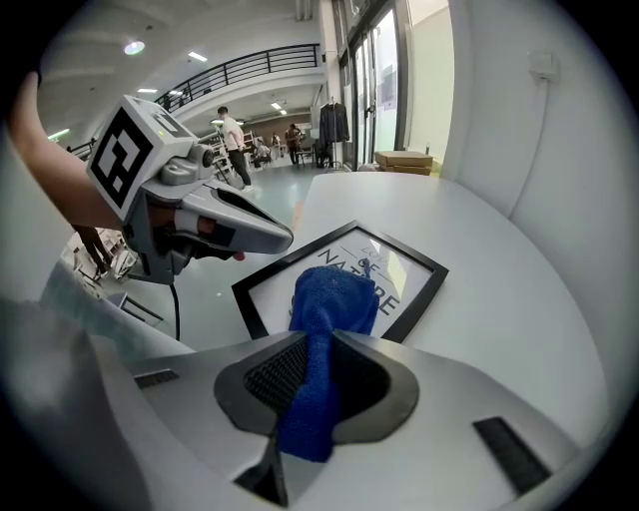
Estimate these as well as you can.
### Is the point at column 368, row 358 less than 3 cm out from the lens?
No

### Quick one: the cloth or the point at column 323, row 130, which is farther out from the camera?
The point at column 323, row 130

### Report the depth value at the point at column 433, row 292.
Approximately 13.1 cm

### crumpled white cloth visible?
No

